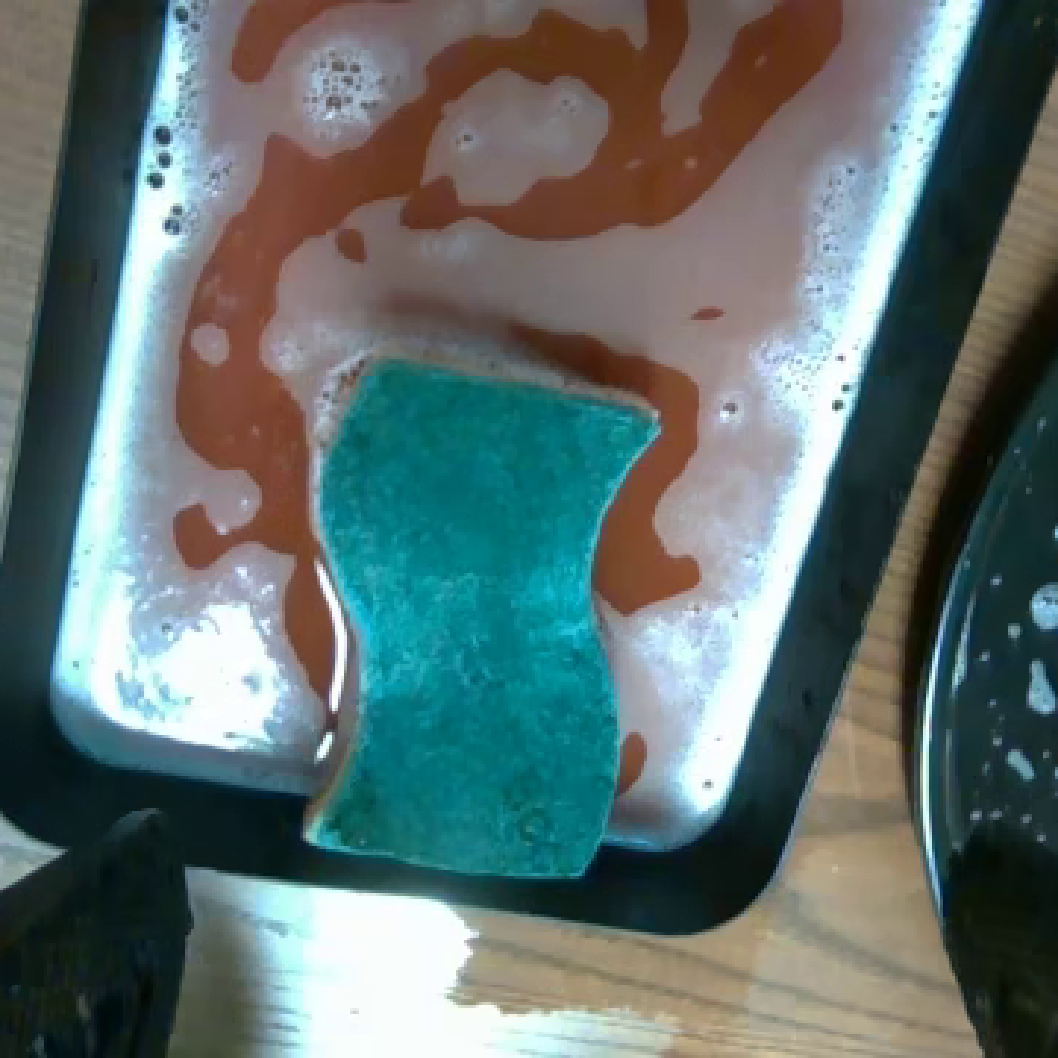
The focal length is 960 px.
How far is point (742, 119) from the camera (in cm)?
22.4
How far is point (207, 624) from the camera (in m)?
0.234
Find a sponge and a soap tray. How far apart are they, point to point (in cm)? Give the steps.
Sponge: pixel (471, 603), depth ~ 21.2 cm
Soap tray: pixel (33, 589), depth ~ 21.2 cm
Offset across the image ~ 9.8 cm
Depth offset = 21.2 - 21.2 = 0.0 cm
Total distance = sqrt(offset across the image**2 + depth offset**2) = sqrt(9.8**2 + 0.0**2) = 9.8 cm
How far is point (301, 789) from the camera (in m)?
0.249
